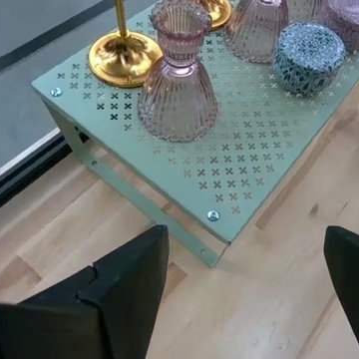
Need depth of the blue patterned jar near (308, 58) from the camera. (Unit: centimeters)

About 26.5 cm from the camera.

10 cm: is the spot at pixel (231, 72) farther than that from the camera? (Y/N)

Y

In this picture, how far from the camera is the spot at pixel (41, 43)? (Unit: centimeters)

Its depth is about 163.1 cm.

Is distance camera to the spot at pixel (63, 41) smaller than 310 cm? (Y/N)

Y

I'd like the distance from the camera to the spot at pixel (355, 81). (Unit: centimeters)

Roughly 31.1 cm from the viewpoint.

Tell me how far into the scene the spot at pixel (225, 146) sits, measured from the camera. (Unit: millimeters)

About 270 mm from the camera.

